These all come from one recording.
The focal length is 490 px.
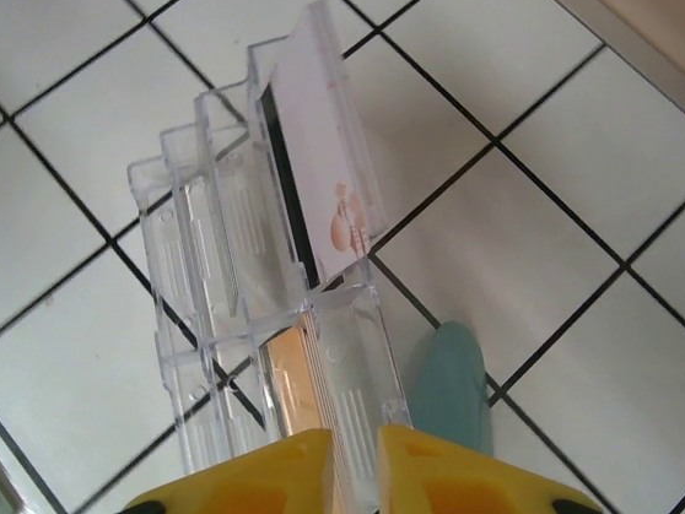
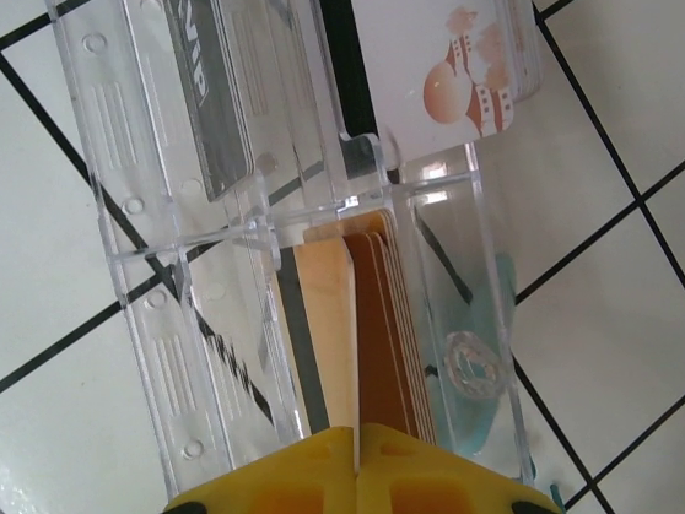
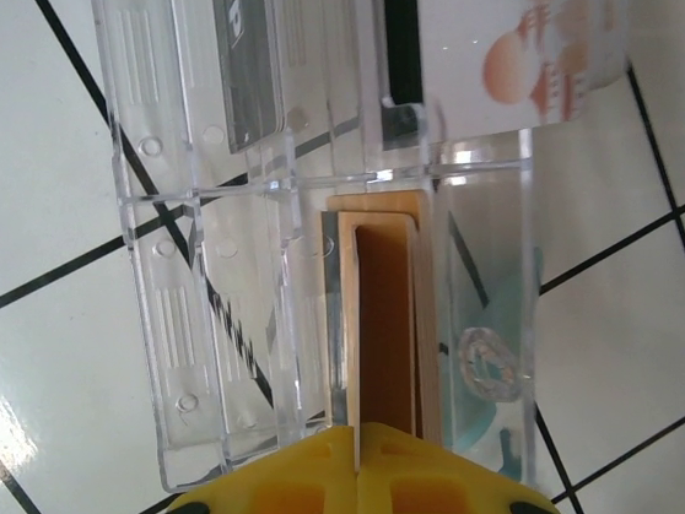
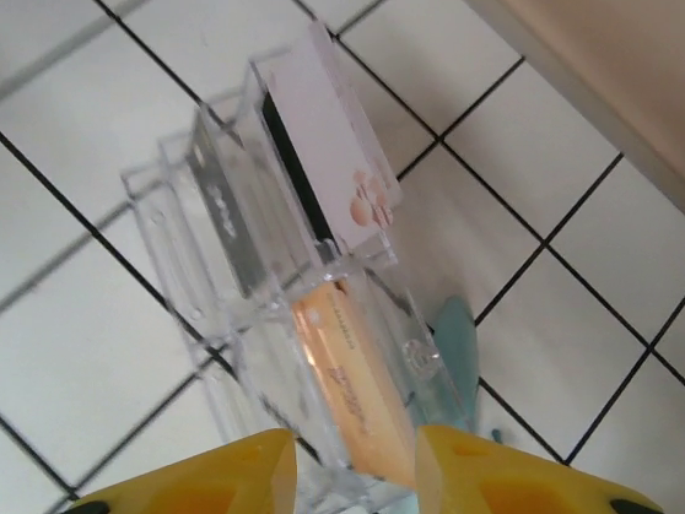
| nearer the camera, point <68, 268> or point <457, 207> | point <68, 268> |
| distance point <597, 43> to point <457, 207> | 16.0 centimetres |
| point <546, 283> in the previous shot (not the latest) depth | 21.3 centimetres |
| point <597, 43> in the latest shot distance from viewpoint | 34.4 centimetres |
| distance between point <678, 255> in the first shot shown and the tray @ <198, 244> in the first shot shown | 26.4 centimetres |
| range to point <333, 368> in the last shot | 21.1 centimetres |
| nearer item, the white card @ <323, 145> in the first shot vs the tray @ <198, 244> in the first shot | the white card |
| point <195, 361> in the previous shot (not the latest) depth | 18.8 centimetres |
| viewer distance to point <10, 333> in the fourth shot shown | 25.9 centimetres |
